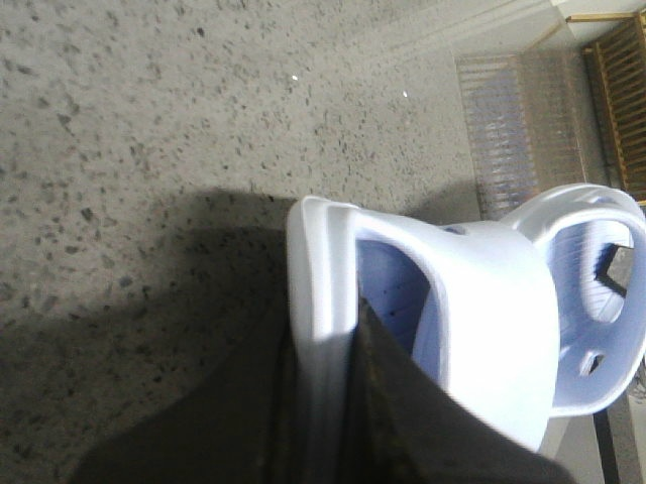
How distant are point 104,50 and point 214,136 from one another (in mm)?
39

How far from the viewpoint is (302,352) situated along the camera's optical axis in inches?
4.11

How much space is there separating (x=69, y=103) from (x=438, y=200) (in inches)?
8.92

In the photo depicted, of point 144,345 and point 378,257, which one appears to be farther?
point 378,257

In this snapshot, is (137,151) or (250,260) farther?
(250,260)

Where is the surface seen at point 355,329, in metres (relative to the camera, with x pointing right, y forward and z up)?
(0.007, 0.108, -0.024)

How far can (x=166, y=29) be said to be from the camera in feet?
0.474

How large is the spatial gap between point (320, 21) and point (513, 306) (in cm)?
14.3

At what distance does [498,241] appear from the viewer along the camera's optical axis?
0.635 ft

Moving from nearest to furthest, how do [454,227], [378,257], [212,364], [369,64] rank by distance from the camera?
1. [212,364]
2. [378,257]
3. [454,227]
4. [369,64]

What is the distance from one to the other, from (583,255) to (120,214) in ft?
0.867

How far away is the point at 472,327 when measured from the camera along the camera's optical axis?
155 millimetres

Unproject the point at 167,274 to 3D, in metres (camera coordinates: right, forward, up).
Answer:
(-0.041, 0.130, -0.015)

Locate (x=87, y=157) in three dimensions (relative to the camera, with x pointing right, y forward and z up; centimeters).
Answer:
(-5.6, 11.8, 1.5)

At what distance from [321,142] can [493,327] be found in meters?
0.096

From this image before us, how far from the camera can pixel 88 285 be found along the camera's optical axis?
0.369 feet

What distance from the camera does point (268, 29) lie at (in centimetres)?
18.6

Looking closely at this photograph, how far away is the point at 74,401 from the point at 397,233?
9.1cm

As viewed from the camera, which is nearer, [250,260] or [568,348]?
[250,260]

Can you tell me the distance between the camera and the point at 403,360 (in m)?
0.092

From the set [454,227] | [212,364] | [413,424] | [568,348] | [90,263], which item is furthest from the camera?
[568,348]

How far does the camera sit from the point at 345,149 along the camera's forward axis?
21.9cm

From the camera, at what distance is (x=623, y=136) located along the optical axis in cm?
121.2
